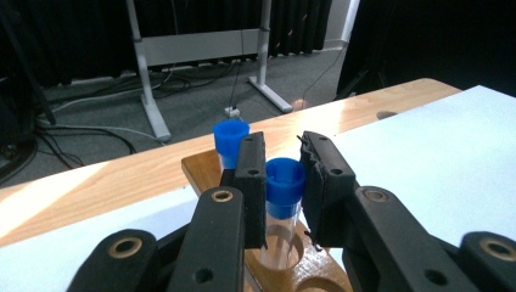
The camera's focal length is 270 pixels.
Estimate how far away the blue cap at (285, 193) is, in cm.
9.0
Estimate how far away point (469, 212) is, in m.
0.254
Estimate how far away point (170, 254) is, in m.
0.067
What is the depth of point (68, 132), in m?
1.339
